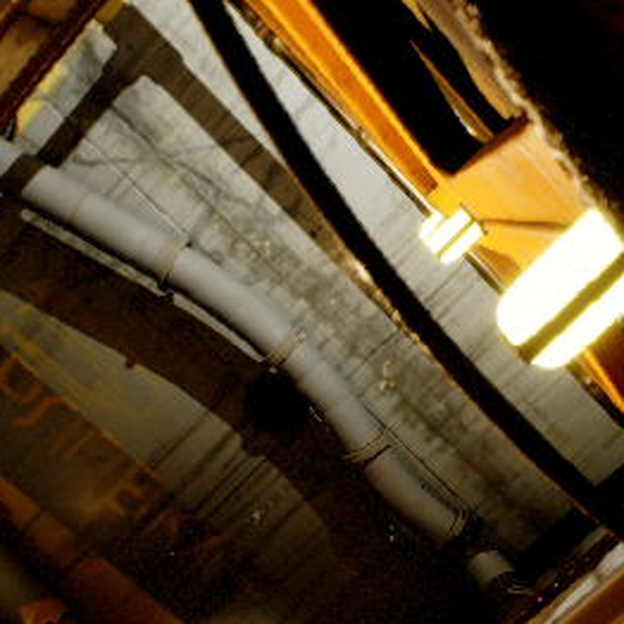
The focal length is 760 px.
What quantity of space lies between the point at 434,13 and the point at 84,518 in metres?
10.4

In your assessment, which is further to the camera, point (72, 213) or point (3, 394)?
point (3, 394)

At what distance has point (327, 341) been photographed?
32.2ft

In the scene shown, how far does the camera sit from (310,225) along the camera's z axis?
967cm

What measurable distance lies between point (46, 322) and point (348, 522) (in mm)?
4569

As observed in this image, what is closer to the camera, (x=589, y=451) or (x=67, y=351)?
(x=589, y=451)

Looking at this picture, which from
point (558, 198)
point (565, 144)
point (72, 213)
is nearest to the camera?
point (565, 144)

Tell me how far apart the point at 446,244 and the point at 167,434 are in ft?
29.3

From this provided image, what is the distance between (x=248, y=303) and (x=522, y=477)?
168 inches

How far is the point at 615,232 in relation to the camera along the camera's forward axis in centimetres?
40

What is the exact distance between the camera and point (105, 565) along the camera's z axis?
10.5 meters

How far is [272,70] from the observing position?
9522 mm

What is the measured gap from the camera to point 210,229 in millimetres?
9812

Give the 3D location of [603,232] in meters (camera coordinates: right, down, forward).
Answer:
(0.21, -0.05, 0.53)

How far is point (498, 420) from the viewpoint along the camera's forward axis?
0.43m

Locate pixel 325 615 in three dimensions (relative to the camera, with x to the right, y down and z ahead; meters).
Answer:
(0.18, 4.31, 10.27)

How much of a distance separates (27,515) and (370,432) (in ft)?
16.5

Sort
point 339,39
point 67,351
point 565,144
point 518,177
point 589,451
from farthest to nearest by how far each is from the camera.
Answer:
1. point 67,351
2. point 589,451
3. point 339,39
4. point 518,177
5. point 565,144

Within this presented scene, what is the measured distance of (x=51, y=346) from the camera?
10.2 meters

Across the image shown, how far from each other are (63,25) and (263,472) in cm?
721

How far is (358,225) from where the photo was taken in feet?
1.41

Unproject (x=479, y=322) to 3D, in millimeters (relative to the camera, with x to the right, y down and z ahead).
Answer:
(2145, 174, 9568)

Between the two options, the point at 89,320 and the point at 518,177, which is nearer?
the point at 518,177
